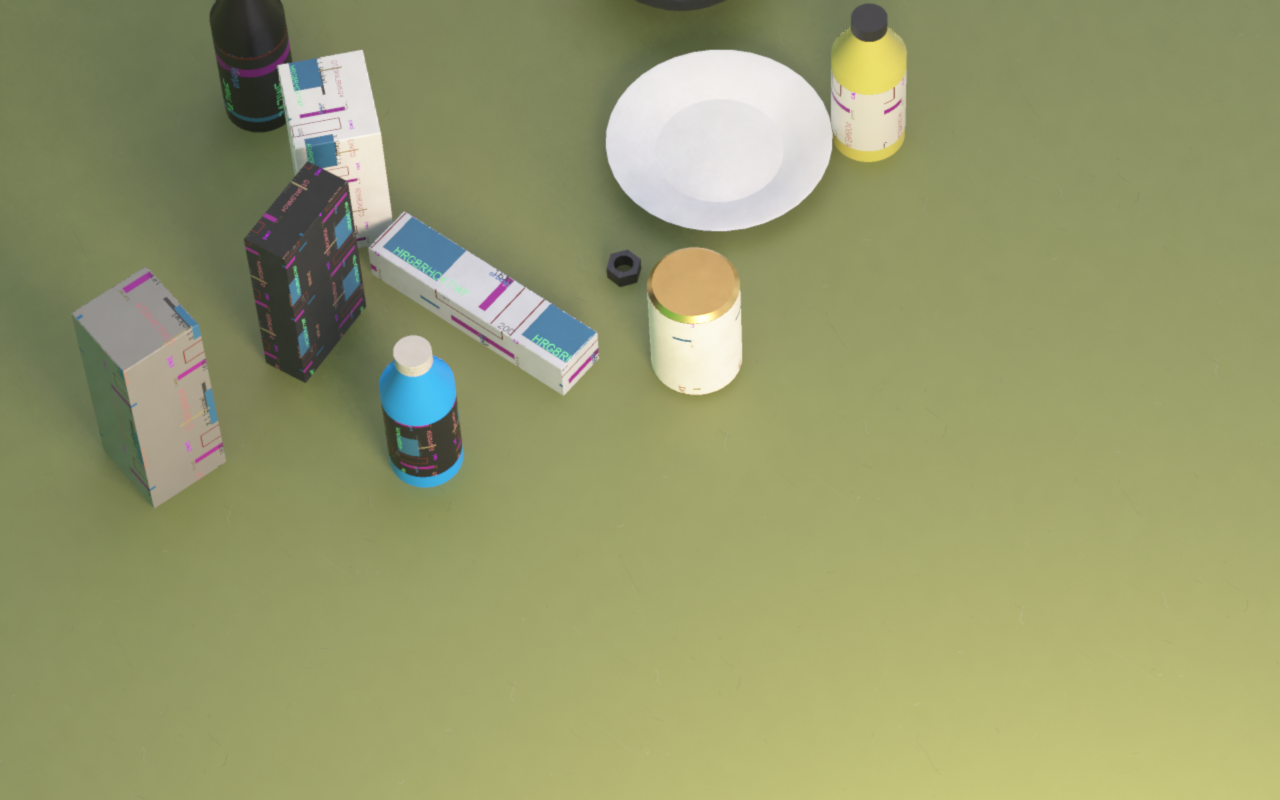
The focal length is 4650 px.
1. In this picture, how far from the camera is the can near (695, 321)? Answer in feet. Reply in plain English.
12.1 feet.
2. Work out how far the bottle near (420, 415) is from the camera's viewpoint. Answer in feet. Reply in plain English.
Approximately 11.9 feet.
3. Quick check: how far is the can near (695, 321) from the bottle near (420, 415)? Answer in feet. Reply in plain English.
About 0.8 feet, straight-line.
4. From this vantage point, how far off is the plate near (719, 140)? Answer in feet. Reply in plain English.
Around 12.8 feet.
5. distance camera the spot at pixel (1246, 309)
Answer in feet. Reply in plain English.
About 12.4 feet.
6. Determine the distance from the spot at pixel (343, 122) to the spot at pixel (307, 765). Answer in feet. Reply in plain English.
Best guess: 1.7 feet.
